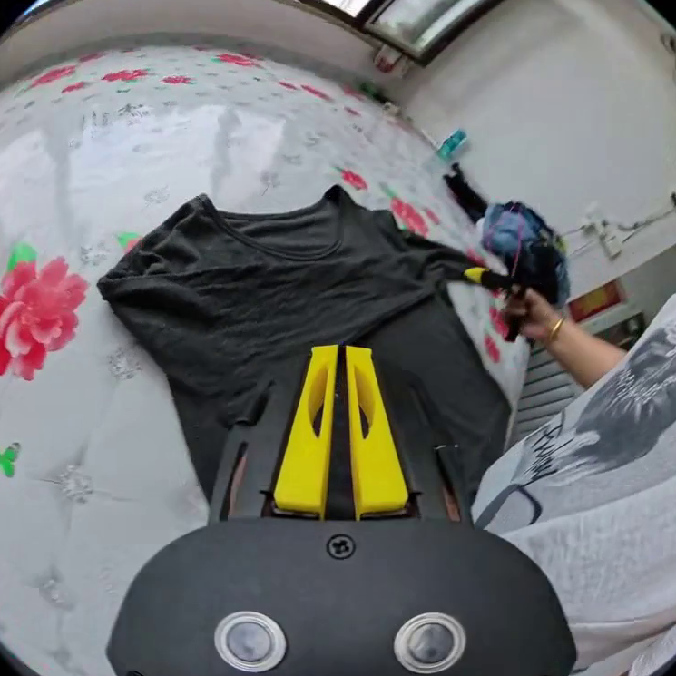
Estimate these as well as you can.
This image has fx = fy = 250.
Q1. what depth is the spot at (384, 470) at
Report lengths in inches. Leave out the unit.
A1. 2.6

Q2. black shirt visible?
A2. Yes.

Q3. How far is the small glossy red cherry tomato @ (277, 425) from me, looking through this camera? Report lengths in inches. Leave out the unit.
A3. Not in the image.

Q4. Okay, the spot at (185, 215) versus the spot at (397, 459): which one's closer to the camera?
A4. spot at (397, 459)

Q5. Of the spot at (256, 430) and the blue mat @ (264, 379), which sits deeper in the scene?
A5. No blue mat visible.

